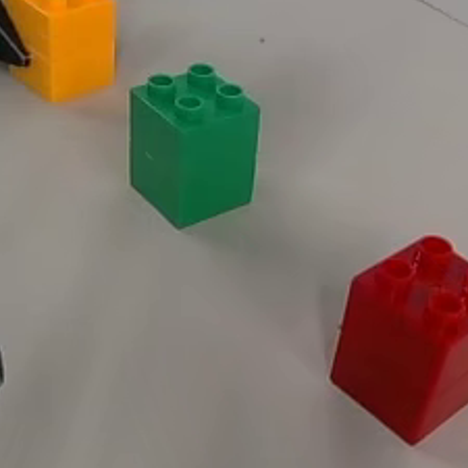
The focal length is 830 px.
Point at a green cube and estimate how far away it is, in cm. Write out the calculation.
Pixel: (190, 121)
Opposite edges: (194, 65), (194, 221)
Span in the image = 221 - 65 = 156 px
True span ≈ 5.1 cm
Distance = focal length × true span / span in the image = 830 × 5.1 / 156 = 27.1 cm
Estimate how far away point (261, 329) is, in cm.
24.0
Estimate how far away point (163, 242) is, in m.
0.267
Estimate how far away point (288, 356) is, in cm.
23.3
